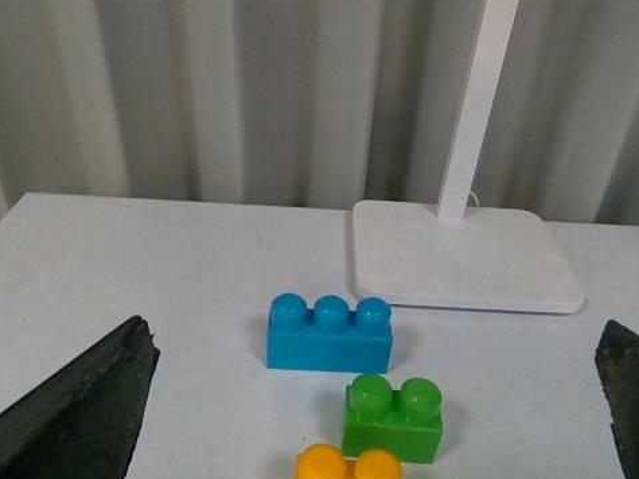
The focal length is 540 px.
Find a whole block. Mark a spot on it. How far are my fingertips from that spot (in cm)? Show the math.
Where the fingertips would meet: pixel (373, 334), depth ~ 10.2 cm
Whole block: pixel (327, 337), depth ~ 40.5 cm
Ahead = object depth - fingertip depth = 40.5 - 10.2 = 30.3 cm
Right of the fingertips ~ -0.4 cm
Down from the fingertips ~ 5.7 cm
Distance = sqrt(ahead**2 + right**2 + down**2) = sqrt(30.3**2 + (-0.4)**2 + 5.7**2) = 30.8 cm
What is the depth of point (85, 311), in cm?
47.8
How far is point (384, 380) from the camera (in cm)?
34.8
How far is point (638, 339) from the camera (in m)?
0.090
